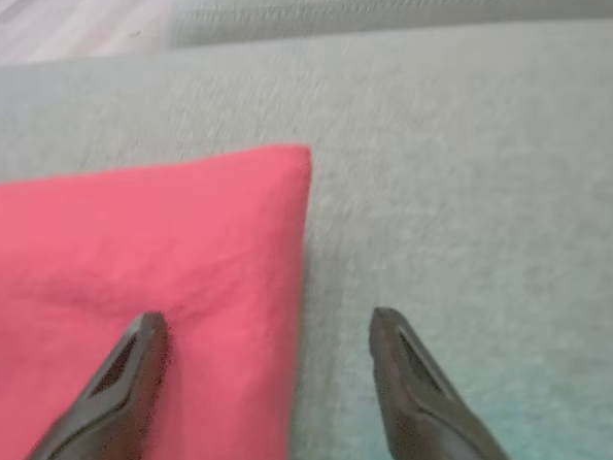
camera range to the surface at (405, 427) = 8.3 cm.
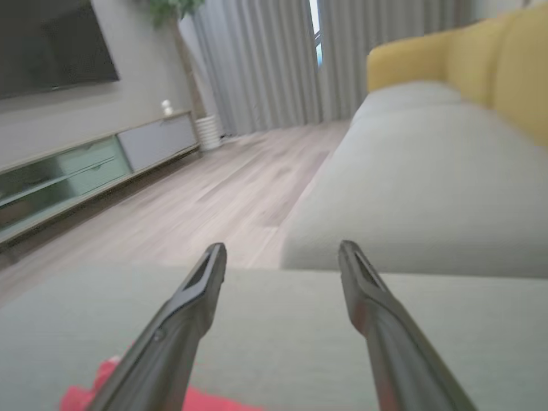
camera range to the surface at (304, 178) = 180.4 cm.
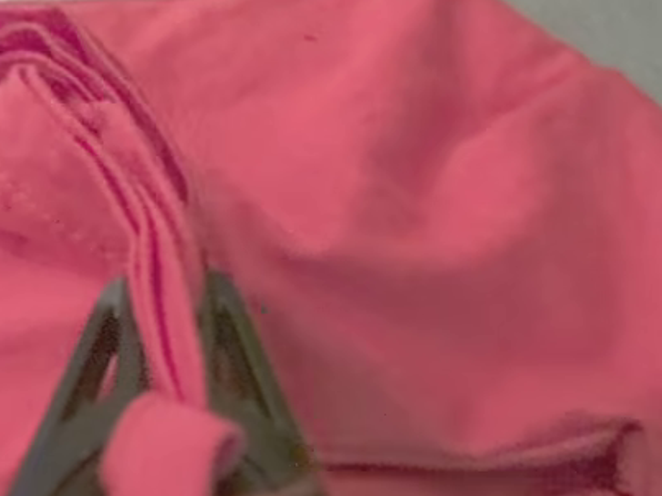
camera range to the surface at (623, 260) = 15.8 cm.
